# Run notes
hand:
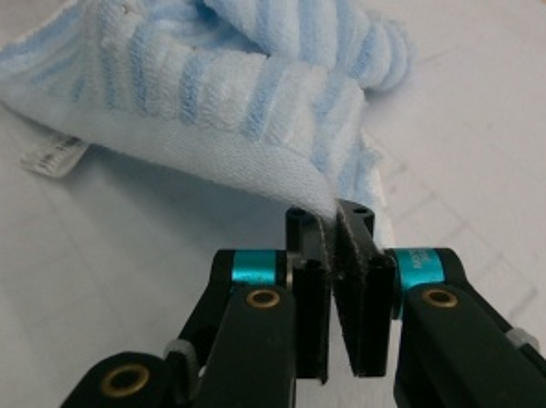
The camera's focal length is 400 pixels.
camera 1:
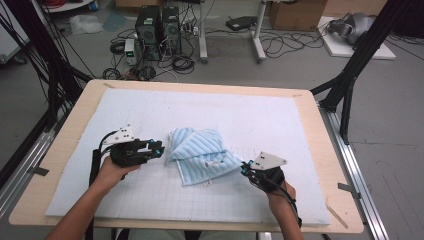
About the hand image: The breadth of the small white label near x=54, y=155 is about 0.9 in.
